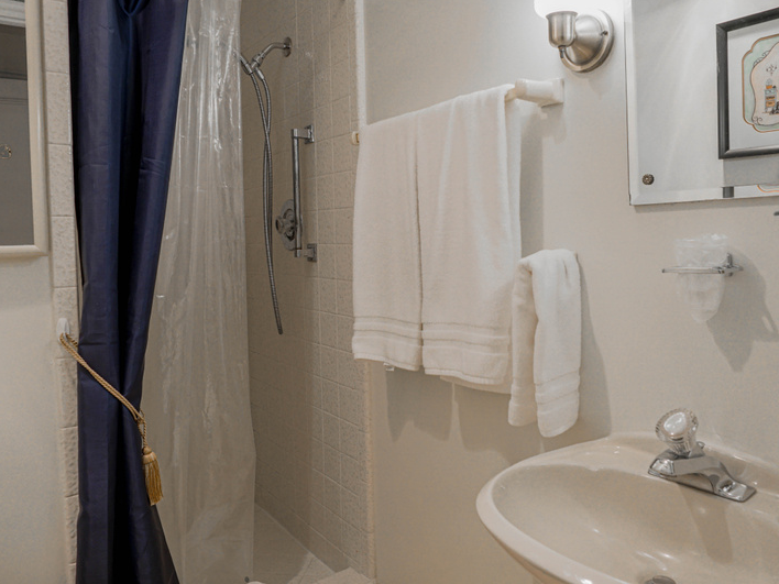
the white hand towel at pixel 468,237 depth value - 1.36 m
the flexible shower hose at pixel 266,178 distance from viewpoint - 2.06 m
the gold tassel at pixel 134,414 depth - 1.46 m
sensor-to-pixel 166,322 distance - 1.61 m
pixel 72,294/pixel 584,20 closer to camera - Pixel 584,20
